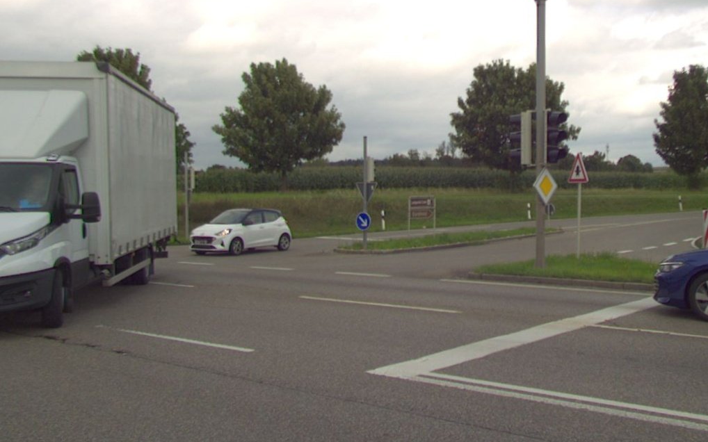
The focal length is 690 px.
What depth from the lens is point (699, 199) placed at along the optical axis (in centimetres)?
5093

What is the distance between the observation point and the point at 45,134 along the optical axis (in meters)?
10.2

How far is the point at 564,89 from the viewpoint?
175 feet

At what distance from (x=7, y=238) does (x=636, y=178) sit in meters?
71.0

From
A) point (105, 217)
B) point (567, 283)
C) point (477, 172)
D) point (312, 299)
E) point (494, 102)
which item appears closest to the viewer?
point (105, 217)

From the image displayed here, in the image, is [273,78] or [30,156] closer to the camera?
[30,156]

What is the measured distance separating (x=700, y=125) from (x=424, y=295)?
172 feet

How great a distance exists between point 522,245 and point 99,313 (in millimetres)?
19417

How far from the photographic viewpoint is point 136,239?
12.6m

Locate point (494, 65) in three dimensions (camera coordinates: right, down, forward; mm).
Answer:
(10954, -11720, 52763)

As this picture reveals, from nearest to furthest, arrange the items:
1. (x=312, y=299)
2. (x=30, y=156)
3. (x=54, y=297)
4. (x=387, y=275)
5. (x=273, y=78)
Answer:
(x=54, y=297), (x=30, y=156), (x=312, y=299), (x=387, y=275), (x=273, y=78)

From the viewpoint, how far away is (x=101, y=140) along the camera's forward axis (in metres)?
10.9

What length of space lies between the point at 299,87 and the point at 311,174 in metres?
15.1

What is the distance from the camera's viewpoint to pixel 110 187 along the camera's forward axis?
35.9 ft

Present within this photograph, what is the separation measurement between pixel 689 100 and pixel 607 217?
18055mm

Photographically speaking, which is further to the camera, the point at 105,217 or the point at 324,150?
the point at 324,150

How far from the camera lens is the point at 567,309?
998 cm

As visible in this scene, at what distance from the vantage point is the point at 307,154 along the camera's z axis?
4754 centimetres

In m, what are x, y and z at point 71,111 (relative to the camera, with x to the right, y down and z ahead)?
(-4.10, -1.57, 10.58)

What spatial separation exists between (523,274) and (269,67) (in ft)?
127

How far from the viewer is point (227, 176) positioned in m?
60.1

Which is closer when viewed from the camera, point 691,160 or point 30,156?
point 30,156

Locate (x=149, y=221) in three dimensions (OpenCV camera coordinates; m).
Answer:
(-3.81, 0.00, 13.51)
